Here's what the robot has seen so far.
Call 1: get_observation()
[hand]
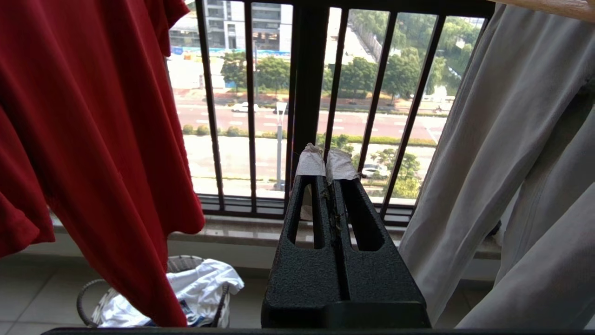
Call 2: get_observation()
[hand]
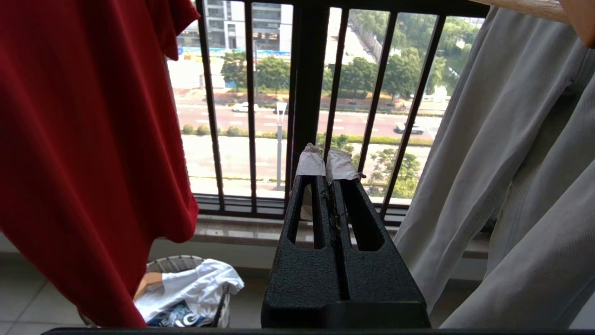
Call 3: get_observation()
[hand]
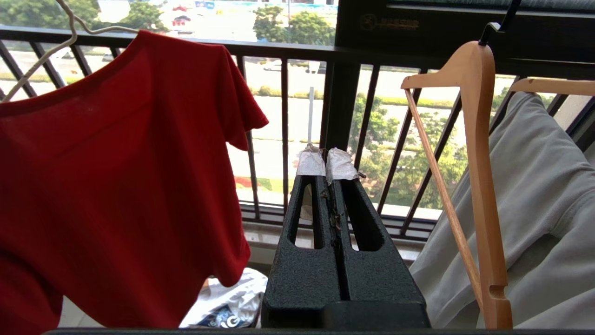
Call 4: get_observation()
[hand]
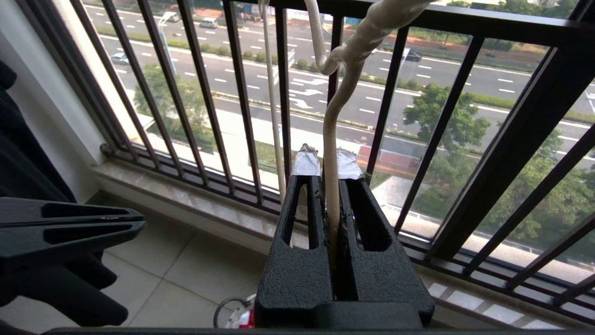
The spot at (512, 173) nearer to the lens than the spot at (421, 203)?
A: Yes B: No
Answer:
A
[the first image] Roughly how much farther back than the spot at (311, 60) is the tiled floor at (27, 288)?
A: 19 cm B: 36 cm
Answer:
B
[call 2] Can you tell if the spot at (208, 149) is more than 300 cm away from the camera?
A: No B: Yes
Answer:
A
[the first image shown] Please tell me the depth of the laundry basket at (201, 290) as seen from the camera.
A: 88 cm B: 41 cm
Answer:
A
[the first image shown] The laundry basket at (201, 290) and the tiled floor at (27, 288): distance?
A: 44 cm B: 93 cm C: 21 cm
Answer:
B
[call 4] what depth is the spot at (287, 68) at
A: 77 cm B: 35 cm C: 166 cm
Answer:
A
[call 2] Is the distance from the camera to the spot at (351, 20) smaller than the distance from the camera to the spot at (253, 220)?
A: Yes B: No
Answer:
A
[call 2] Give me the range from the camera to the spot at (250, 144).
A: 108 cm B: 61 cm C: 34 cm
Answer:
A
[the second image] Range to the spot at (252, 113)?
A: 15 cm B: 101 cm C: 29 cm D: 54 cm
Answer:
B
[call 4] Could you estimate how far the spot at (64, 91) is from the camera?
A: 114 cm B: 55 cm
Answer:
A
